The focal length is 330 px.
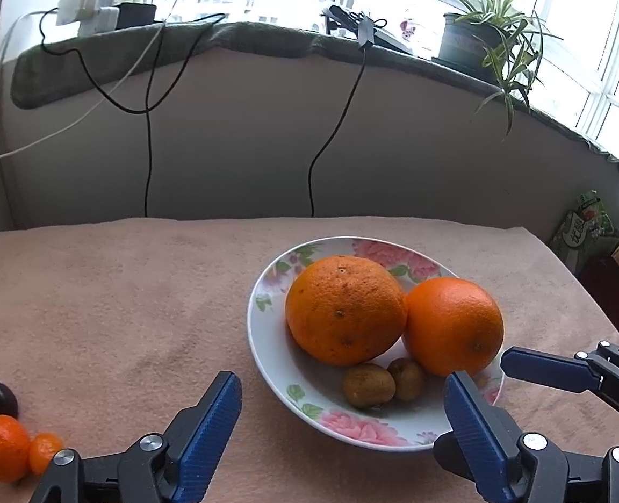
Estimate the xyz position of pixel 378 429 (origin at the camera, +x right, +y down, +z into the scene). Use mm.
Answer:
(34, 92, 150)

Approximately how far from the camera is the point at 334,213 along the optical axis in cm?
51.4

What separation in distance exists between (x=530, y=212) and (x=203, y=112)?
0.69m

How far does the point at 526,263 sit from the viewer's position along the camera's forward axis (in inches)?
14.23

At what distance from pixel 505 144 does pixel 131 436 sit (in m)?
0.65

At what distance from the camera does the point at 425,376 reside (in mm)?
182

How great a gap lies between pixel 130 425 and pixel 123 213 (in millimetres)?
353

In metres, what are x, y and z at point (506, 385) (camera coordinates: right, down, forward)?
(0.150, 0.100, 0.206)

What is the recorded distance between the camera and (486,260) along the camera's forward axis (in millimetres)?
345

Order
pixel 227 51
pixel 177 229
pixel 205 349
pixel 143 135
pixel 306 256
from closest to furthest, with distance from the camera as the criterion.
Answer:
1. pixel 205 349
2. pixel 306 256
3. pixel 177 229
4. pixel 227 51
5. pixel 143 135

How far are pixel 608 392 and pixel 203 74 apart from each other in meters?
0.47

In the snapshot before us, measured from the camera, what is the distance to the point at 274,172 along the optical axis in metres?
0.45

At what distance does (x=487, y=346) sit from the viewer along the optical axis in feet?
0.53

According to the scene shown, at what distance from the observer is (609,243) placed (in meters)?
0.58

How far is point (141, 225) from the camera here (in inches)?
11.53

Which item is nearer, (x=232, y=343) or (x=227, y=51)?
(x=232, y=343)

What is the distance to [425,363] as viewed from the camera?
179mm

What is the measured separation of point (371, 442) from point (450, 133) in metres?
0.48

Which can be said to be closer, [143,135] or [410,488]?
[410,488]

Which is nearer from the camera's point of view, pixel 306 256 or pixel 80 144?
pixel 306 256

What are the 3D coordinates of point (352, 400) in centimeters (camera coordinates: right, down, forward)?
(2.3, 8.3, 17.0)

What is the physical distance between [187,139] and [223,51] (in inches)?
4.76

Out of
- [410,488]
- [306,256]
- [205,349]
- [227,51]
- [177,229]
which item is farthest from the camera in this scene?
[227,51]
